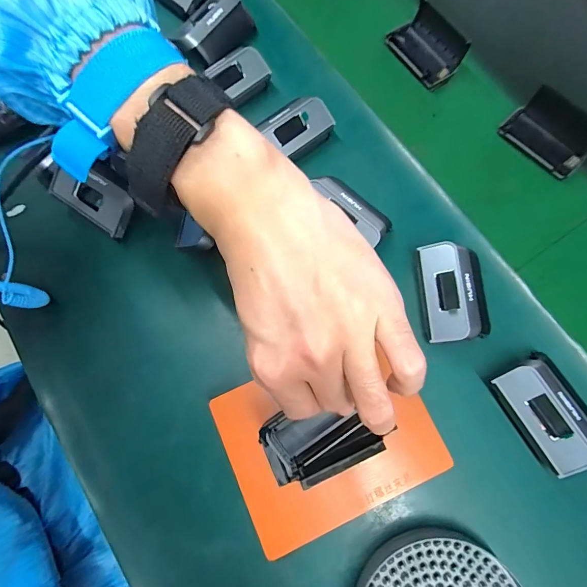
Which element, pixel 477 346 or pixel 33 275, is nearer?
pixel 477 346

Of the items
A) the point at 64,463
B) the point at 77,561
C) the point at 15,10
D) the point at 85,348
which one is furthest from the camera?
the point at 64,463

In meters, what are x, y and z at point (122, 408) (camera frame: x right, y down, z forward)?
(-0.132, 0.089, 0.283)

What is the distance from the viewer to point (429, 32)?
1.141 ft

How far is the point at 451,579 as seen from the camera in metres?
0.224

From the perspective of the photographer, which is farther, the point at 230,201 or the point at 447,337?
the point at 447,337

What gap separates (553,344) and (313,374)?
8.16 inches

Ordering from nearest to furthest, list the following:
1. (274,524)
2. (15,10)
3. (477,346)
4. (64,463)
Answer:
(15,10) → (274,524) → (477,346) → (64,463)

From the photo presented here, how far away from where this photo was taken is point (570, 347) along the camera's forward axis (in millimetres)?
256

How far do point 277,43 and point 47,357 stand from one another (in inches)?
13.86

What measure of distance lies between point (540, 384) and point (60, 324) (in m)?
0.367

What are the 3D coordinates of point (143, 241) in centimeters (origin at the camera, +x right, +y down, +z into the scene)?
(-12.5, -4.4, 31.0)

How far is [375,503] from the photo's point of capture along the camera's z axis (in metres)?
0.232

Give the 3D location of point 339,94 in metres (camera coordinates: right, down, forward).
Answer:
(0.044, -0.188, 0.341)

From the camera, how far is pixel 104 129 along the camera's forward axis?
16.7 centimetres

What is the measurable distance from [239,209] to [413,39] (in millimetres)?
316

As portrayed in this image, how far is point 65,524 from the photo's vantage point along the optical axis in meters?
0.346

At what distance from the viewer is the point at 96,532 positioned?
359 millimetres

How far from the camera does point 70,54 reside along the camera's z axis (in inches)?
6.20

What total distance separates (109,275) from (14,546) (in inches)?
8.01

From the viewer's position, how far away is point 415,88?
0.347m

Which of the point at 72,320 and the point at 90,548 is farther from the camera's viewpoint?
the point at 90,548

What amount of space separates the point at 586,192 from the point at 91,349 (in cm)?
44.3
